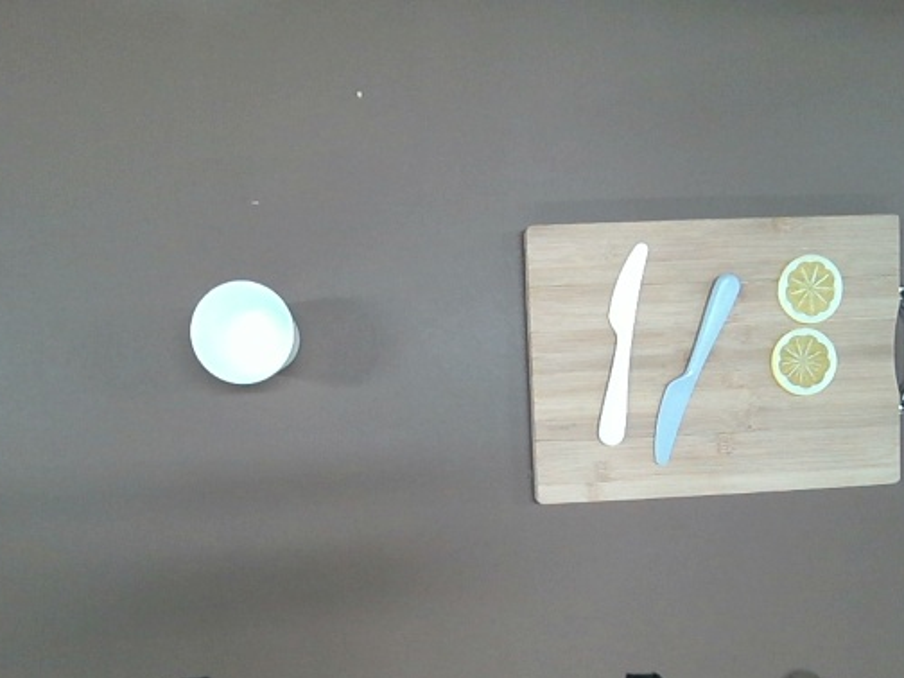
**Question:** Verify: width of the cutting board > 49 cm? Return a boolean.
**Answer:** False

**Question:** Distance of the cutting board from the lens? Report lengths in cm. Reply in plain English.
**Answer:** The cutting board appears at a camera distance of 60.6 cm.

